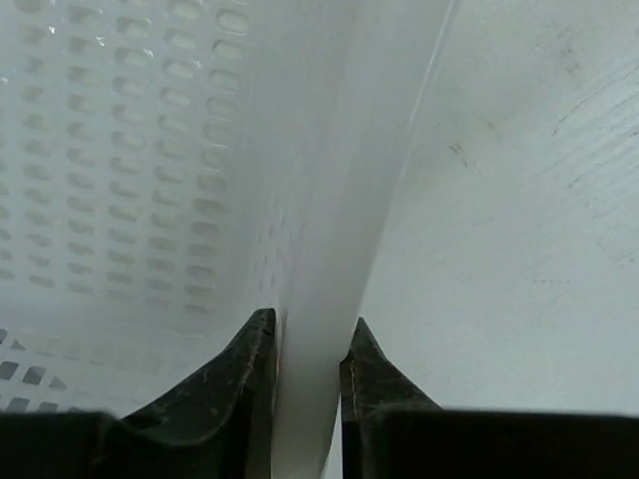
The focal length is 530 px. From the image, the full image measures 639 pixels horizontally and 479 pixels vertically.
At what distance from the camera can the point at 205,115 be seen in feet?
0.637

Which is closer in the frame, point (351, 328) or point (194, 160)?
point (351, 328)

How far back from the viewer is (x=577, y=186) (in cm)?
18.3

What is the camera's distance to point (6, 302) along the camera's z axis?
24.2cm

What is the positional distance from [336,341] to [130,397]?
0.167 m

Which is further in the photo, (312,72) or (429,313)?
(429,313)

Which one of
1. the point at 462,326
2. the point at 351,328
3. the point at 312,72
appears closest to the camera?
the point at 351,328

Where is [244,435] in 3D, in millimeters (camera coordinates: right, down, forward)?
(-10, 25, 67)

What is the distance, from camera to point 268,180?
201mm

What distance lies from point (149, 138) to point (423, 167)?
101mm

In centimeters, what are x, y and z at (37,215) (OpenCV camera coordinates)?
(-11.7, -1.0, 22.2)

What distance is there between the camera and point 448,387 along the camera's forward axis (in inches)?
8.85

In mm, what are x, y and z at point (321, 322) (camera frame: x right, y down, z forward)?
(1, 19, 120)

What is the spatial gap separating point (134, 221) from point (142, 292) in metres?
0.034

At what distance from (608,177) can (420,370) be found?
0.105 meters

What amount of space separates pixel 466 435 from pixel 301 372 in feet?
0.285

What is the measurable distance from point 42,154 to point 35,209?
0.025m

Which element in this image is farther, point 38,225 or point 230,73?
point 38,225

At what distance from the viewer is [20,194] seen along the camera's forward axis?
0.219m

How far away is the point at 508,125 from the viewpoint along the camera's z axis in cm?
18.0

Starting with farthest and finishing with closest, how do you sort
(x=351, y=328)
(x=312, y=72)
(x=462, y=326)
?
(x=462, y=326), (x=312, y=72), (x=351, y=328)

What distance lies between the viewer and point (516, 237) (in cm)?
19.4

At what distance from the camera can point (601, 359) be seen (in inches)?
8.17
